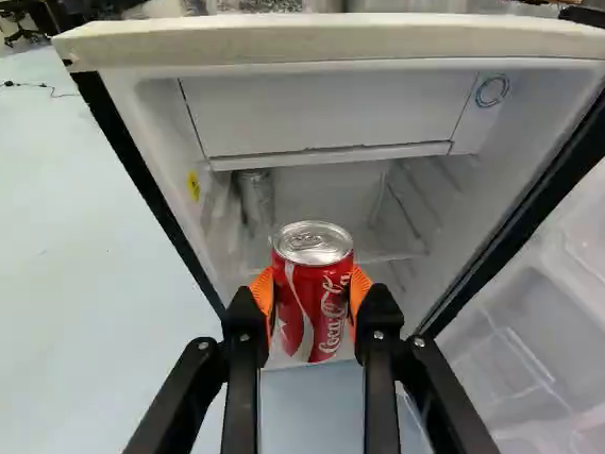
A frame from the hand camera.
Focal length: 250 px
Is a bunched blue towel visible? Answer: no
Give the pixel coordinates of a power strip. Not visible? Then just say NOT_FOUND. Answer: NOT_FOUND
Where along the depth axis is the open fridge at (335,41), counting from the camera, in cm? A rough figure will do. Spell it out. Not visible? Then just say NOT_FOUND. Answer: eighteen centimetres
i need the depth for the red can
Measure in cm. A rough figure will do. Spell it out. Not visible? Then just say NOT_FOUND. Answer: seventeen centimetres
